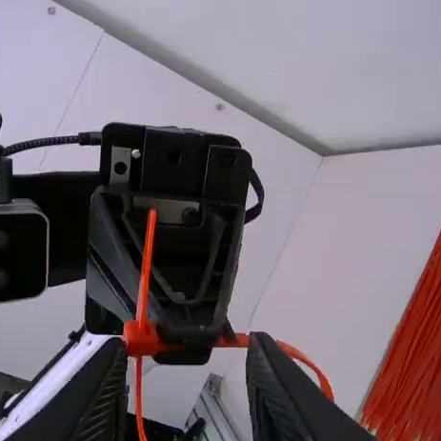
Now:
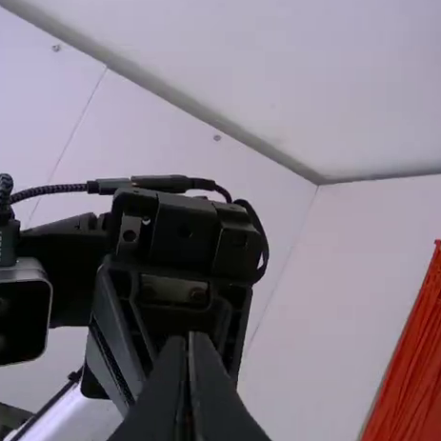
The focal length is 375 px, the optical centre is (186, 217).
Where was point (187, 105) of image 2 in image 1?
[188, 72]
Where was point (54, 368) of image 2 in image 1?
[56, 340]
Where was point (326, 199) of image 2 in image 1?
[331, 171]
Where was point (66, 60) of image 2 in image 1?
[62, 23]
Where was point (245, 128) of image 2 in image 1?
[248, 96]
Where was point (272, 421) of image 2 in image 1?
hidden
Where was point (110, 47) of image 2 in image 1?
[107, 9]
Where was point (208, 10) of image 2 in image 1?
out of view
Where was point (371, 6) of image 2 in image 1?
out of view
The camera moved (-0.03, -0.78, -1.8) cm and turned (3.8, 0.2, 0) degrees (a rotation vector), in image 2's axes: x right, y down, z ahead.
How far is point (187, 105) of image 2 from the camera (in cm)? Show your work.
Same point in image 1: (188, 72)
Lens distortion: small
Corrected for the turn = (188, 72) rotated by (-3.8, -0.2, 0) degrees = (187, 100)
Shift in y = 100 - 105 = -5 px, too small to triangulate
Depth: about 90.6 cm
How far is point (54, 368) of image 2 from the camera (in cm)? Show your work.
Same point in image 1: (56, 340)
Lens distortion: small
Corrected for the turn = (56, 340) rotated by (-3.8, -0.2, 0) degrees = (51, 368)
Shift in x = 51 - 54 = -3 px, too small to triangulate
Depth: about 81.3 cm
